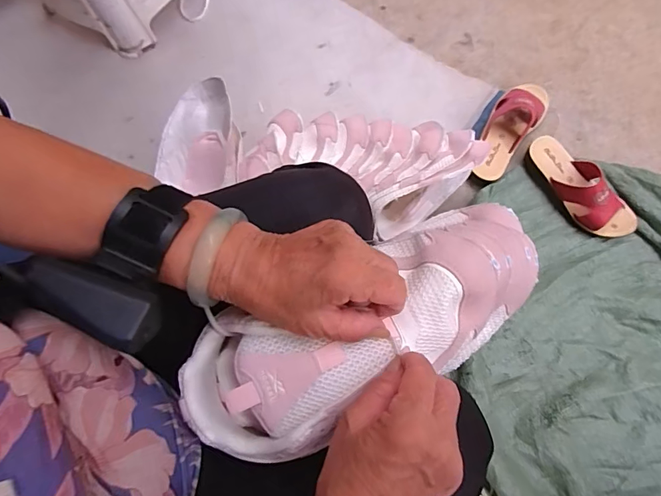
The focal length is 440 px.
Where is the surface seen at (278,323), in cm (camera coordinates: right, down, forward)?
(-3.1, 4.7, 27.9)

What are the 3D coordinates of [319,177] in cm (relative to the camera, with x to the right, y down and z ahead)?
(-0.8, -6.0, 37.5)

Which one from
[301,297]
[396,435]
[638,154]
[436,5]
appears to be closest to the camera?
[396,435]

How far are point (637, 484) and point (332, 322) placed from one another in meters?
0.68

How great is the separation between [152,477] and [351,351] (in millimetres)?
156

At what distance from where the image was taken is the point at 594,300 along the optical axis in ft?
2.35

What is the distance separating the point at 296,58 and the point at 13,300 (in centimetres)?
71.4

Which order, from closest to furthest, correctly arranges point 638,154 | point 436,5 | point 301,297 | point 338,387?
point 301,297, point 338,387, point 638,154, point 436,5

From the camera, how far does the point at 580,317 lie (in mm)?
713

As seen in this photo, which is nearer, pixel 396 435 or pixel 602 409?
pixel 396 435

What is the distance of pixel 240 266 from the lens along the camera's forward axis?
0.893ft

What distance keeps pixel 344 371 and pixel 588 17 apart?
3.124 ft

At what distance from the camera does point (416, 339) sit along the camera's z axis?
0.31 metres

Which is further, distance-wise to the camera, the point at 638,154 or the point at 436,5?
the point at 436,5

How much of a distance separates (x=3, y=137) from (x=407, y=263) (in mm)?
267

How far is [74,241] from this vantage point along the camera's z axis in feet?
0.89

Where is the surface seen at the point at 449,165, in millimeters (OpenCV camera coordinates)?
(179, -124, 643)

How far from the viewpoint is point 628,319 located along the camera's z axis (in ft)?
2.31

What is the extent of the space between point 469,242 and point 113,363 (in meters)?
0.28

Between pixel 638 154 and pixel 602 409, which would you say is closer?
pixel 602 409

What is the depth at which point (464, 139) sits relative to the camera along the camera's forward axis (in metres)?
0.66

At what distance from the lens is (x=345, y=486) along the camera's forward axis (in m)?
0.24

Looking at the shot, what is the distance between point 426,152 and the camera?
65.5cm
